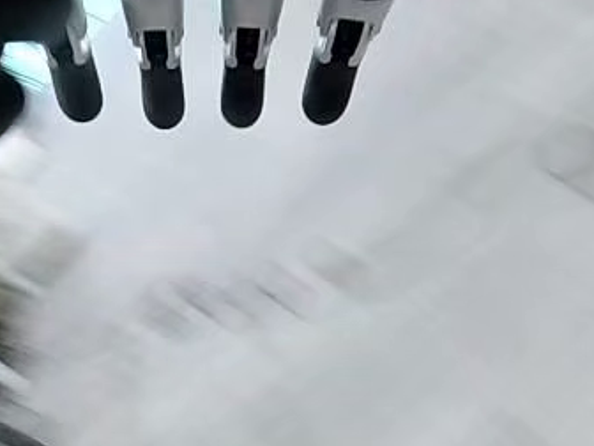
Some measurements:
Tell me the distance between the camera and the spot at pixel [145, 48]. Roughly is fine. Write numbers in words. Six inches.
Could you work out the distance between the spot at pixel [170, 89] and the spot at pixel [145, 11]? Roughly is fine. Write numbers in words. Two inches.
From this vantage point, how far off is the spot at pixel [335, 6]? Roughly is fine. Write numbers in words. Five inches.
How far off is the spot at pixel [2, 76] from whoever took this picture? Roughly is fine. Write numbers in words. Two inches.
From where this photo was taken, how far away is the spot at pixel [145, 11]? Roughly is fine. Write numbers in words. Five inches.
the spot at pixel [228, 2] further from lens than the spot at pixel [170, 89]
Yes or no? No.
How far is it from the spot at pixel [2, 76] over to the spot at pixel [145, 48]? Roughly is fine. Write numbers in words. Four inches.
